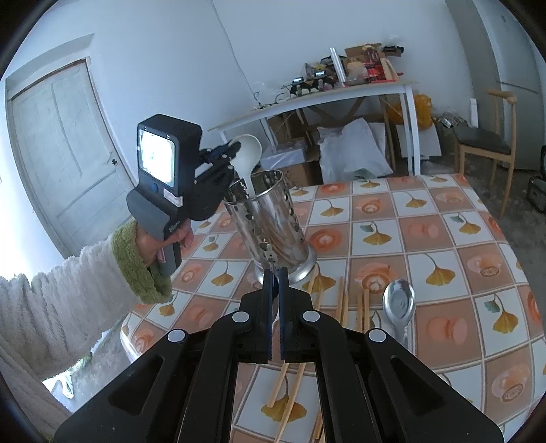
1. What's the distance from my viewpoint to the white spoon at <247, 153> in cm?
31.6 cm.
2. depth of the utensil holder at <270, 222>
[cm]
28.6 cm.
3. How far do you reckon the table at <444, 232> is from the metal spoon at <399, 303> in cm?
18.5 cm.
4. Compare the depth of the table at <444, 232> and pixel <141, 180>; which is closer to the camera?
Pixel <141, 180>.
